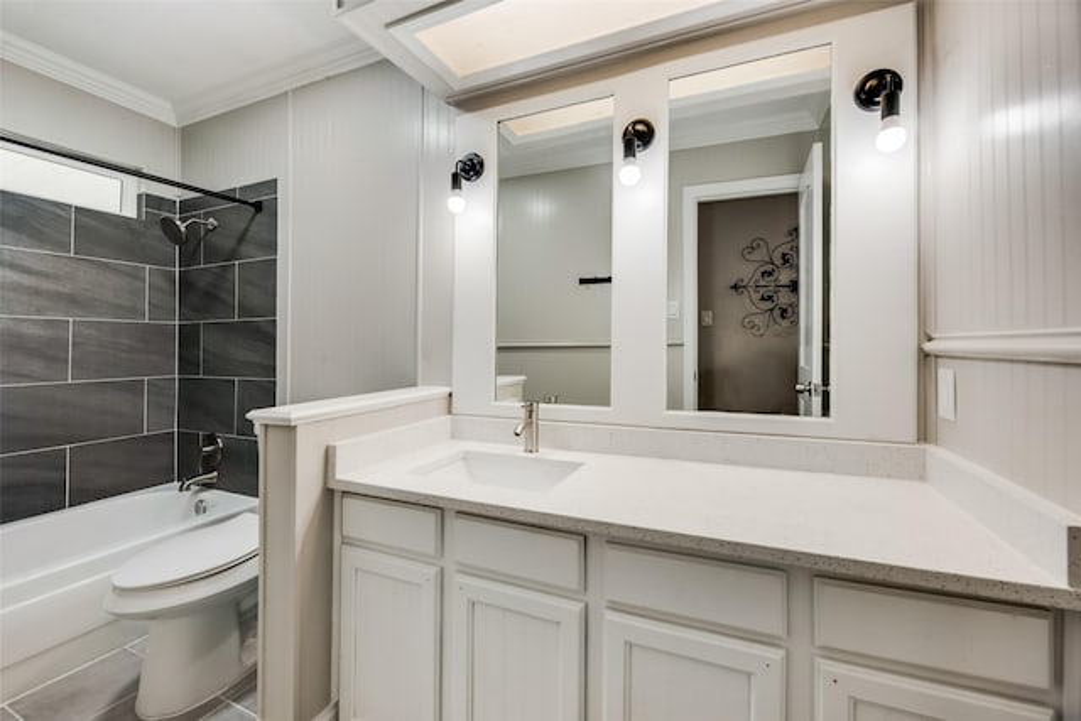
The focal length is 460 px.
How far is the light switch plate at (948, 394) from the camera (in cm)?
112.4
